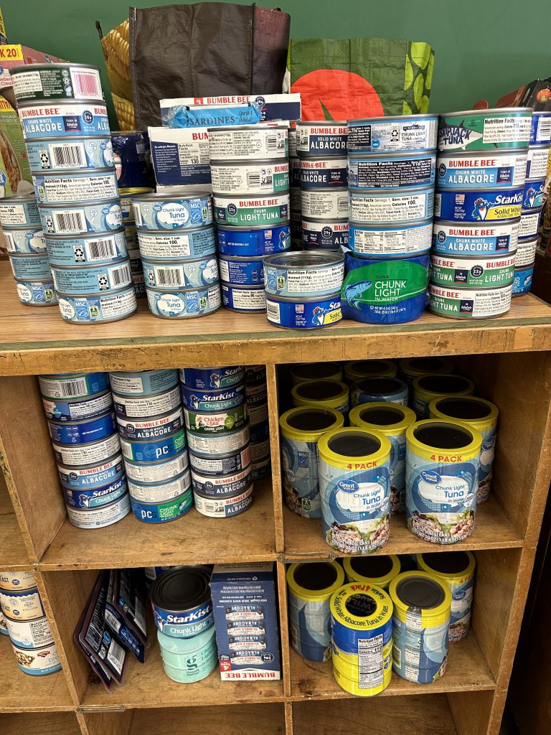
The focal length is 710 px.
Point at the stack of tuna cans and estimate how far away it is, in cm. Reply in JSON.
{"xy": [77, 189], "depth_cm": 72.6}
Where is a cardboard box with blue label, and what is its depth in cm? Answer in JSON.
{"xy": [245, 620], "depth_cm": 90.8}
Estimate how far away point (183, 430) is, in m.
0.89
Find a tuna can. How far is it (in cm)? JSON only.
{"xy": [440, 479], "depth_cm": 78.8}
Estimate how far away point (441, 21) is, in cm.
114.9
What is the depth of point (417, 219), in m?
0.71
